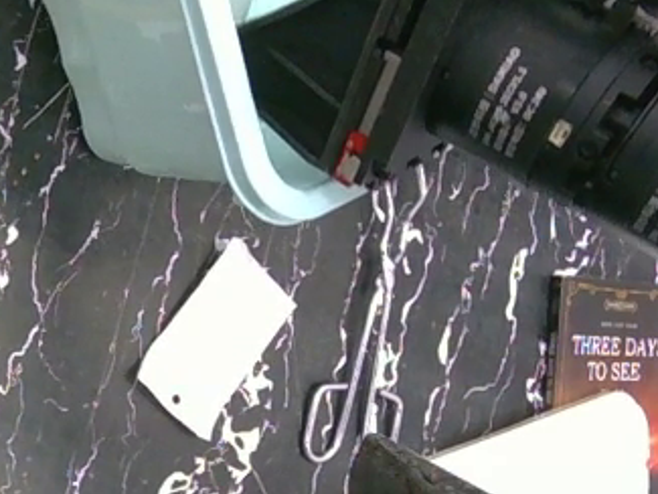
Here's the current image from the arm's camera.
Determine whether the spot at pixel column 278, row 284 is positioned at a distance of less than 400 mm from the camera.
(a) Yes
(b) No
(b)
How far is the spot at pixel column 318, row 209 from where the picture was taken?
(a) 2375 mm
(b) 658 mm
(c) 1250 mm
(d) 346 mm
(d)
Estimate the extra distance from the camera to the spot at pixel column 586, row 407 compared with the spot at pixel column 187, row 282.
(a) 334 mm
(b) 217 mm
(b)
